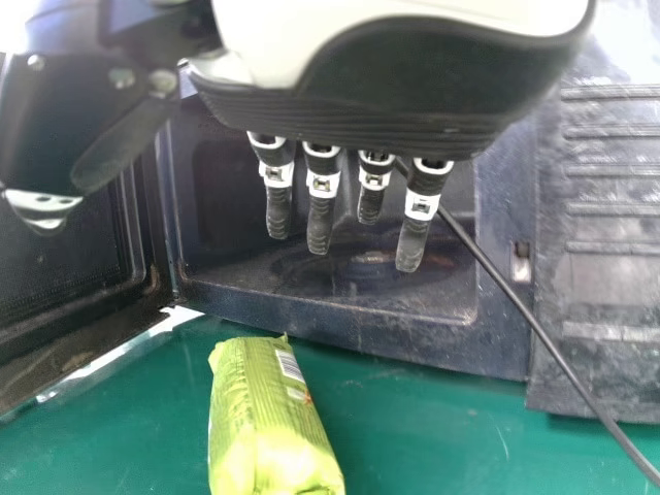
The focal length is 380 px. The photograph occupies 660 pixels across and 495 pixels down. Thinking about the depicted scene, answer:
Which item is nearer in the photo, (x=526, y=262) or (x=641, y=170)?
(x=641, y=170)

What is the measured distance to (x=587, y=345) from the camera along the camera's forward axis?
0.168m

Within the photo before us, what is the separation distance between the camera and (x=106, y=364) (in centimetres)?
28.8

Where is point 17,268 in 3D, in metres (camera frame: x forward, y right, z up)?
(0.212, -0.248, -0.019)

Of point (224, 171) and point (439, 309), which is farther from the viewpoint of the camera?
point (224, 171)

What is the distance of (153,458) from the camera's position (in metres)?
0.181

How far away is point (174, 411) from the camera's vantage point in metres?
0.226

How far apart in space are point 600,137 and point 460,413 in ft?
0.559

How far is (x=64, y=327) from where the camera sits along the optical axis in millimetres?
236

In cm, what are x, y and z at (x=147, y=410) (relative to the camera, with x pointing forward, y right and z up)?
(22.6, -14.4, -11.5)

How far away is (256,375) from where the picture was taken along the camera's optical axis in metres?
0.177

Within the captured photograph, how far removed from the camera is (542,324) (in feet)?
0.583

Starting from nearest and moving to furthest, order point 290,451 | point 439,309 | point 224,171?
1. point 290,451
2. point 439,309
3. point 224,171

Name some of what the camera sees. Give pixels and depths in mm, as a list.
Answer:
- packet [263, 418]: 143 mm

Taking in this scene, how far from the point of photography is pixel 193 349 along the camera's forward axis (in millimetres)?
320

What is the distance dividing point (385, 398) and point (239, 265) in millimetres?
247

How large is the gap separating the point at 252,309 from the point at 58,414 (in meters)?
0.184

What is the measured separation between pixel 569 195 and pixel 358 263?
26.4 centimetres
